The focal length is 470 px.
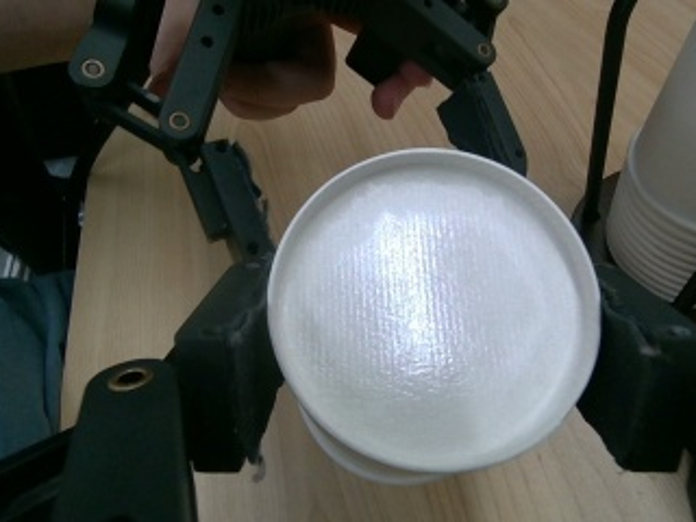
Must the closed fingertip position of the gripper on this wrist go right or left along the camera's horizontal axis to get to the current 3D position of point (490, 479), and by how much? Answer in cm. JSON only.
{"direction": "right", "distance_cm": 4.1}

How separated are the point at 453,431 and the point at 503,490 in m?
0.136

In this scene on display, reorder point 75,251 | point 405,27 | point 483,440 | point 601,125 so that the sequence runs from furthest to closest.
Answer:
point 75,251 > point 601,125 > point 405,27 > point 483,440

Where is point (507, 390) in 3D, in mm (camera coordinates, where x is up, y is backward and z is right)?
(-21, -74, 26)

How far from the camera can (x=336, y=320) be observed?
80 mm

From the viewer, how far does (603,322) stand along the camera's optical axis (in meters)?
0.076

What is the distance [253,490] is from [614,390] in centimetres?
17.8

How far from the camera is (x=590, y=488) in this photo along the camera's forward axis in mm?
175

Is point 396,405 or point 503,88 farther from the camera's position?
point 503,88

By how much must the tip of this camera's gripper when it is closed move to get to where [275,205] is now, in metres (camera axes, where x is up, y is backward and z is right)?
(0.042, -0.193, -0.062)

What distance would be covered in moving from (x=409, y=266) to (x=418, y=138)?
0.793 ft

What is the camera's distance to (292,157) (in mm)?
327

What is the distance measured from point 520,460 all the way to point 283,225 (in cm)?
18.3

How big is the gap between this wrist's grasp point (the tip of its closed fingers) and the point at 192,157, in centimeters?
7.3

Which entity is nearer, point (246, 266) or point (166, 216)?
point (246, 266)

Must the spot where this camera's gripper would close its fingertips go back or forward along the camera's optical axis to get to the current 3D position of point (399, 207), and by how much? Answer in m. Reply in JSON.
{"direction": "back", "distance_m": 0.026}

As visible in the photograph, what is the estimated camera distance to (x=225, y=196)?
13.1 centimetres

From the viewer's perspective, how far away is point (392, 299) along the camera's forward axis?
8.0cm

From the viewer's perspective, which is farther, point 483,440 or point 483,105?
point 483,105

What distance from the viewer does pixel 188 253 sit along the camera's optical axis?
11.85 inches

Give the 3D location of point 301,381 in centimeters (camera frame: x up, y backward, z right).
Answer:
(-2.0, -7.7, -0.7)

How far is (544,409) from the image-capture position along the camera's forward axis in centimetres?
7.2

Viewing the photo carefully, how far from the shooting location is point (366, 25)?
6.36 inches

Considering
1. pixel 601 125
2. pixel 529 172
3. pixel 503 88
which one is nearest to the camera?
pixel 601 125

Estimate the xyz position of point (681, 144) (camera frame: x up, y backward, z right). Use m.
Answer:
(0.039, -0.151, 0.112)

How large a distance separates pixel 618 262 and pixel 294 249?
183 mm

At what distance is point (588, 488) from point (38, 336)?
308mm
